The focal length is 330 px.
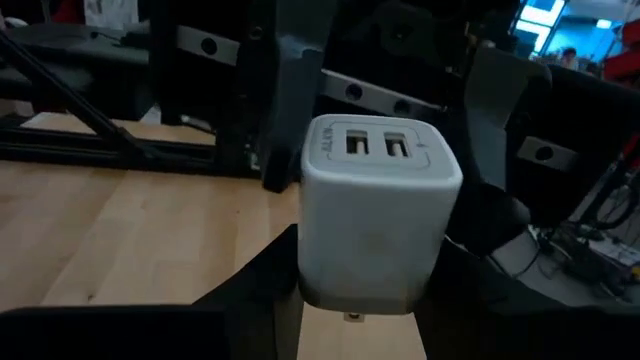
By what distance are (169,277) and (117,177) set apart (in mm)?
217

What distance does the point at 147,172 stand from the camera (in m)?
0.494

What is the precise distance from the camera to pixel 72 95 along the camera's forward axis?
1.431ft

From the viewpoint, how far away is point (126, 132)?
1.583 feet

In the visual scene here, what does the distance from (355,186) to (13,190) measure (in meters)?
0.529

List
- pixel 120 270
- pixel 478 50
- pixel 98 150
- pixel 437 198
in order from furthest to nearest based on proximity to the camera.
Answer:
pixel 98 150, pixel 120 270, pixel 478 50, pixel 437 198

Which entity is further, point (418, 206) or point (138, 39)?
point (138, 39)

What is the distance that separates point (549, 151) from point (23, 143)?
64.3 cm

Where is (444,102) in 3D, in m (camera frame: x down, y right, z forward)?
(-0.033, 0.050, 0.133)

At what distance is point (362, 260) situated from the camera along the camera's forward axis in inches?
2.78

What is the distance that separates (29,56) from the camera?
0.406 m

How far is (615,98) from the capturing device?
4.83 inches

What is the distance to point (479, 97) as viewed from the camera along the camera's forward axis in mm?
108

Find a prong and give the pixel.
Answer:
[349,315]

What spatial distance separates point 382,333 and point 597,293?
2.196 metres

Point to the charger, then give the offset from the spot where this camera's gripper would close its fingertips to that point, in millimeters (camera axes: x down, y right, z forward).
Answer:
(378, 216), offset (-11, 1, -44)

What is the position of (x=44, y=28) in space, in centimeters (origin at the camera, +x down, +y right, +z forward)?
(-41.4, -76.0, 86.4)

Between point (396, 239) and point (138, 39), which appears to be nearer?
point (396, 239)

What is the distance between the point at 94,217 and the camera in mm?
393
